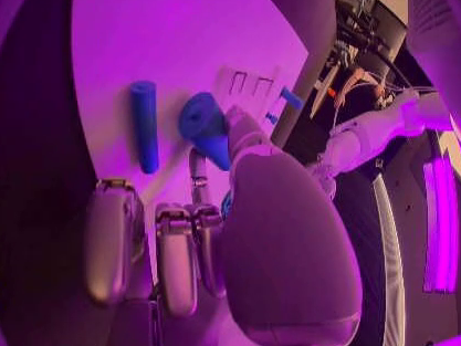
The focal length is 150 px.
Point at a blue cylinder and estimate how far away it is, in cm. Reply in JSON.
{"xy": [143, 92], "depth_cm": 6.3}
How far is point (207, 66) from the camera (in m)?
0.10
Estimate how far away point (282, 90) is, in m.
0.24
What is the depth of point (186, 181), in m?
0.17
